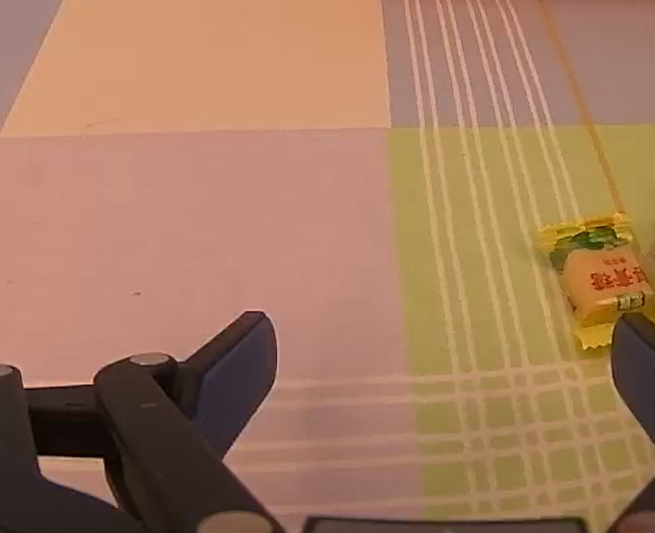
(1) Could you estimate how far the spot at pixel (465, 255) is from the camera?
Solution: Around 21.7 cm.
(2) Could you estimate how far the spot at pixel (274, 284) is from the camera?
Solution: Around 20.9 cm.
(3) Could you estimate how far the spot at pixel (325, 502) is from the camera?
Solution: Around 17.0 cm.
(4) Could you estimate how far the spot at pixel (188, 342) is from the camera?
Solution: Around 19.7 cm.
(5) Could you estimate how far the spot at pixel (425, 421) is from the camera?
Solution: Around 18.3 cm.
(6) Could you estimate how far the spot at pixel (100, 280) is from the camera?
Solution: Around 20.9 cm.
